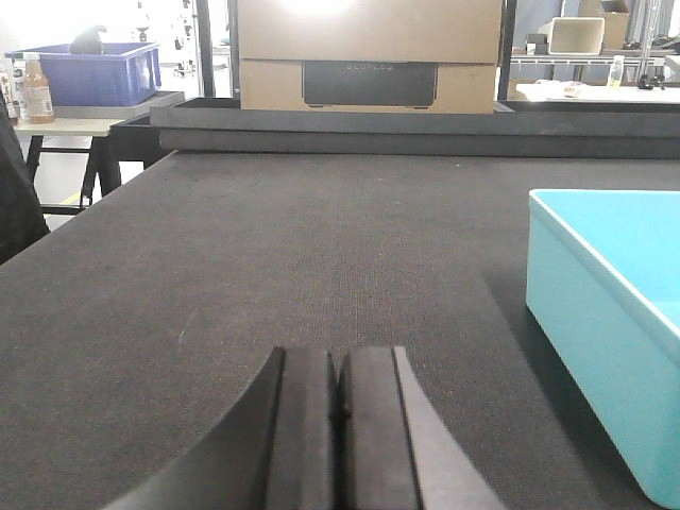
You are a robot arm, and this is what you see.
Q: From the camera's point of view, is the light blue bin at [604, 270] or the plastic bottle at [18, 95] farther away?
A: the plastic bottle
